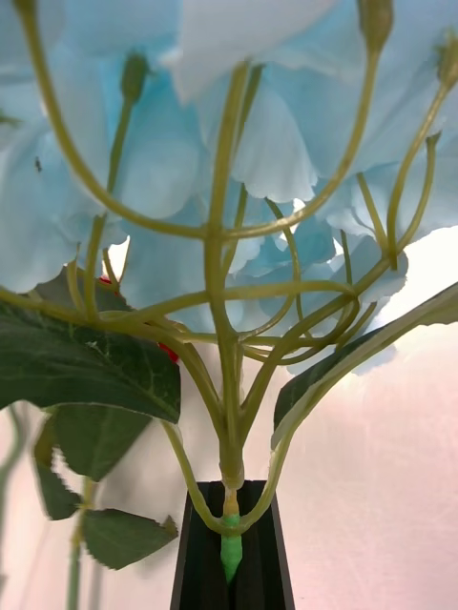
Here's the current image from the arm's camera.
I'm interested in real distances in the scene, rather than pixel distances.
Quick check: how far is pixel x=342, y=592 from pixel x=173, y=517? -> Around 9 centimetres.
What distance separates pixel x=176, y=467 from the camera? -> Around 21 centimetres.
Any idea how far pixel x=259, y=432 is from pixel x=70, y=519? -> Around 12 centimetres.
